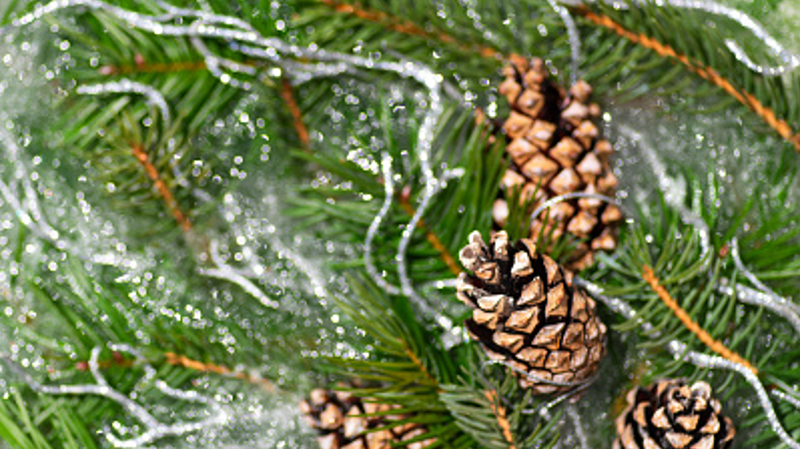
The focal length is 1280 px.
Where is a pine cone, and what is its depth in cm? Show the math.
Pixel: (558, 159)
Edges: (520, 57), (592, 261)
Size in pixels = sqrt((592 - 520)**2 + (261 - 57)**2) = 216 px
Physical size ~ 5.6 cm
Depth = focal length * physical size / size in pixels = 1280 * 5.6 / 216 = 33.2 cm
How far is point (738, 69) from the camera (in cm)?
32.8
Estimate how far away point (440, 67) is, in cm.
34.2
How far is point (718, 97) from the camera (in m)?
0.34
